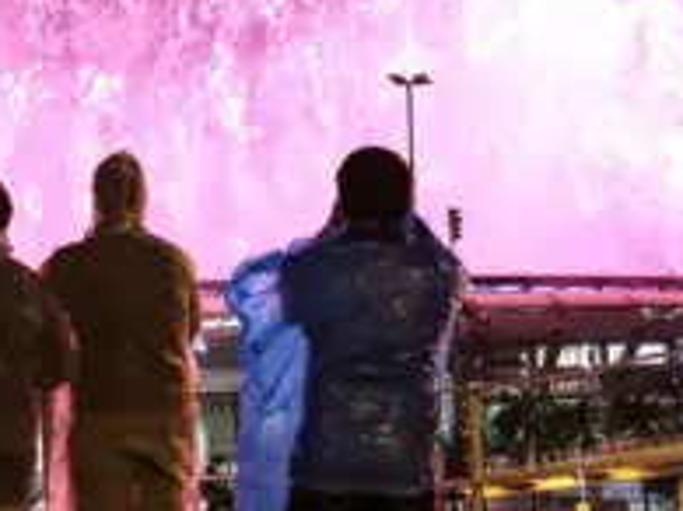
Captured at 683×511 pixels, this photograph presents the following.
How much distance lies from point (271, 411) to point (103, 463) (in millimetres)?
615

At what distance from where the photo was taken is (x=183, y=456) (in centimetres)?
716

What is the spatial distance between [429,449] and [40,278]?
4.91 feet

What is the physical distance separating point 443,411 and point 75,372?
1201mm

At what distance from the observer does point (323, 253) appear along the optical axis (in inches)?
256

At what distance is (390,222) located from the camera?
6509 mm

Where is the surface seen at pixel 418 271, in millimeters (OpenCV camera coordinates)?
(231, 49, 6489)

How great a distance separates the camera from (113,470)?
7093 mm

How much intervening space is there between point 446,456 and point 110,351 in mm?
1360

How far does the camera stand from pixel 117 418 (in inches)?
280

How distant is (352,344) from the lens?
6.44 m

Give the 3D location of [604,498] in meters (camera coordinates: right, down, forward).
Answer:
(3.27, 3.05, 26.85)

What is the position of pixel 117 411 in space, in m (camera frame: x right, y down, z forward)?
(-0.75, 0.52, 7.11)

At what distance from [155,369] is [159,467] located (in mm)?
330

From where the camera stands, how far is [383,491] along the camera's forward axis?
636cm

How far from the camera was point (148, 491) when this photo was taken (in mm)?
7100

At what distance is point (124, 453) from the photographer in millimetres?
7087

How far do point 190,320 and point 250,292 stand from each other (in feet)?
1.37
